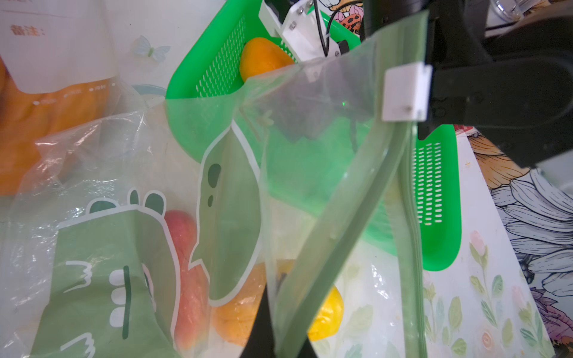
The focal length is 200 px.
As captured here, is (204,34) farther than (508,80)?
Yes

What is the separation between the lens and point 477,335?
13.99 inches

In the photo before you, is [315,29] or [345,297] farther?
[345,297]

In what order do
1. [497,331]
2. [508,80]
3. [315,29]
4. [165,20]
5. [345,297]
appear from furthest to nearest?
1. [497,331]
2. [165,20]
3. [345,297]
4. [315,29]
5. [508,80]

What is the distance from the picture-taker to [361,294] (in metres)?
0.300

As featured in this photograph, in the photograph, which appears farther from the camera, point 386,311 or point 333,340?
point 386,311

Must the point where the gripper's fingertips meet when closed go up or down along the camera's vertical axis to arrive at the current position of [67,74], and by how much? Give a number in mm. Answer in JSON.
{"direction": "up", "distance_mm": 119}

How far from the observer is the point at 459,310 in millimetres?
357

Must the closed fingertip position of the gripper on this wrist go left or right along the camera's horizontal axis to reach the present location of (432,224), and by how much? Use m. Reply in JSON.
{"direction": "right", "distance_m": 0.219}

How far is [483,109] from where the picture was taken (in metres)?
0.123

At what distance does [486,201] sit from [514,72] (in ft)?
1.751

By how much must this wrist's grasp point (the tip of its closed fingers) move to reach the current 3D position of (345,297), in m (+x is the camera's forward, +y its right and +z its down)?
(0.195, 0.094, 0.118)

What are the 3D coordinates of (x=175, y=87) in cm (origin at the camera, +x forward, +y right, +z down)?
(19.9, -10.4, -7.9)

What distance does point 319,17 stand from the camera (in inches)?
8.30

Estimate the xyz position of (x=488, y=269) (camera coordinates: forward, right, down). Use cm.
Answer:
(41.4, 42.8, 18.6)

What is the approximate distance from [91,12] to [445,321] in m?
0.570

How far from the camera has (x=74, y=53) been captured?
142 millimetres

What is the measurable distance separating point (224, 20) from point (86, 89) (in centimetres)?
16.3

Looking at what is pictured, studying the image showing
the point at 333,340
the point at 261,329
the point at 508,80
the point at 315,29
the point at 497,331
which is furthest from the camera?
the point at 497,331

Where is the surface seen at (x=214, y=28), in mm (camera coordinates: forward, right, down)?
(235, -77, -158)

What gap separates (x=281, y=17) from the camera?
0.219m

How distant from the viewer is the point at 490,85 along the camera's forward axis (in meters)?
0.116

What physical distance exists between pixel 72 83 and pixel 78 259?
0.461 ft

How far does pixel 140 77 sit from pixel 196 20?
0.143m

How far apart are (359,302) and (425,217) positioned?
15.5 cm

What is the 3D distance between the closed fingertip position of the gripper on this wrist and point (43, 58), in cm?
20.7

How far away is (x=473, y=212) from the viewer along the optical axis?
451mm
